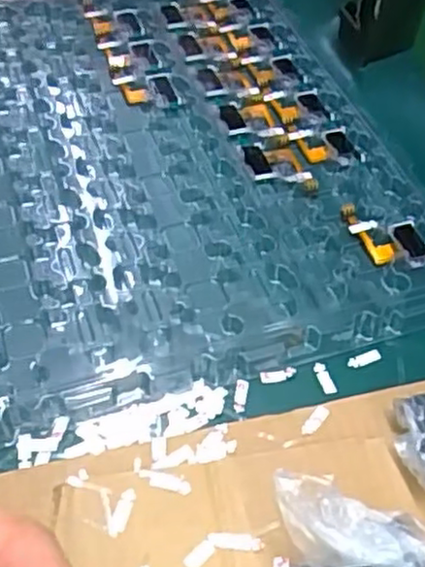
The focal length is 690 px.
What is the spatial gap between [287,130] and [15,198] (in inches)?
7.13

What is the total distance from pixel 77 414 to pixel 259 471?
0.283ft

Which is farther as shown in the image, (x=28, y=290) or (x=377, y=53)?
(x=377, y=53)

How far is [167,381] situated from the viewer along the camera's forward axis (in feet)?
1.08

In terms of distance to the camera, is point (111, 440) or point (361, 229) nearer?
point (111, 440)

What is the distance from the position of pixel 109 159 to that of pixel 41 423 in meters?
0.18

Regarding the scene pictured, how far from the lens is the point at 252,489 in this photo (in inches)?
11.59

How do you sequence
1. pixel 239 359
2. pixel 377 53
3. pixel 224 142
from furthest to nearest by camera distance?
pixel 377 53
pixel 224 142
pixel 239 359

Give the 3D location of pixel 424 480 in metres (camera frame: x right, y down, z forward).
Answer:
(0.087, 0.081, 0.282)

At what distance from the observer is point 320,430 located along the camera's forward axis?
31.5cm

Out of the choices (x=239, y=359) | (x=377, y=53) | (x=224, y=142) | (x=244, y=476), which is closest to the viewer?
(x=244, y=476)

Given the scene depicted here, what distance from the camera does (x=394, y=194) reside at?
0.42 metres

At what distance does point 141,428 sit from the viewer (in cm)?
31.5

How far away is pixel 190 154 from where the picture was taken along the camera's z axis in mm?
437

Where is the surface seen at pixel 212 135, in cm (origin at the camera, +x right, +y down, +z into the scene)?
(0.0, -9.6, 44.6)

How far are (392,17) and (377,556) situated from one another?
0.38 m

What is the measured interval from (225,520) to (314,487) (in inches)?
2.28

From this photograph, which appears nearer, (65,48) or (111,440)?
(111,440)

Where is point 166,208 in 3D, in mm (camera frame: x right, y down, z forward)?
(-27, -44, 407)

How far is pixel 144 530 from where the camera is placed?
0.912 ft

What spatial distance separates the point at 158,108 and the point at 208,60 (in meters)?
0.07

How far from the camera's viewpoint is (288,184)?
16.63 inches

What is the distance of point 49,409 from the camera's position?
1.033 feet
